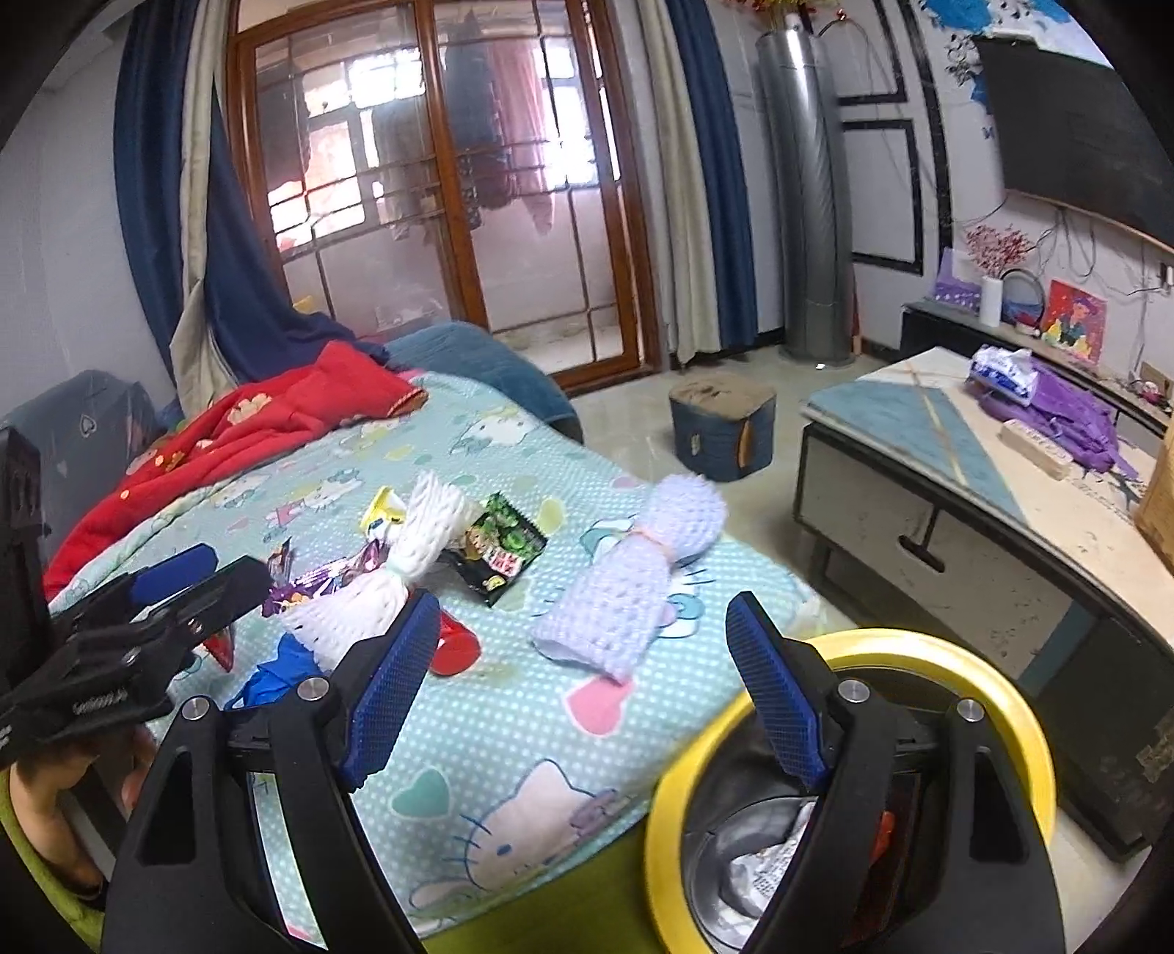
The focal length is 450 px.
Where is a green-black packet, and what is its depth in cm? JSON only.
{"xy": [503, 547], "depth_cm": 29.4}
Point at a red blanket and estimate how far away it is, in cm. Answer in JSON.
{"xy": [243, 434], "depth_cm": 53.4}
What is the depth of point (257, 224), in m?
1.194
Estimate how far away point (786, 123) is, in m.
1.459
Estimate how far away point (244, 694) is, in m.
0.180
